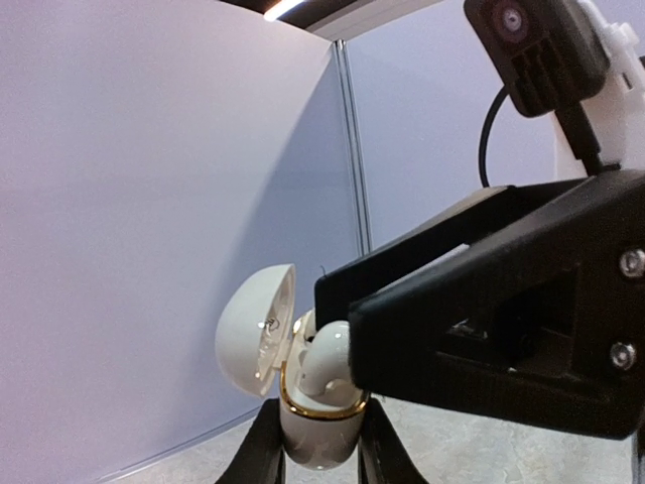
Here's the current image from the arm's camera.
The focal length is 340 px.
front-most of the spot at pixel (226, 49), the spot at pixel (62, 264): the spot at pixel (62, 264)
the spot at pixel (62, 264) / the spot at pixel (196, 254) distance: 25.5 cm
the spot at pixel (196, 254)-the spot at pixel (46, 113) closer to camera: the spot at pixel (46, 113)
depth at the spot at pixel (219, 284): 66.4 cm
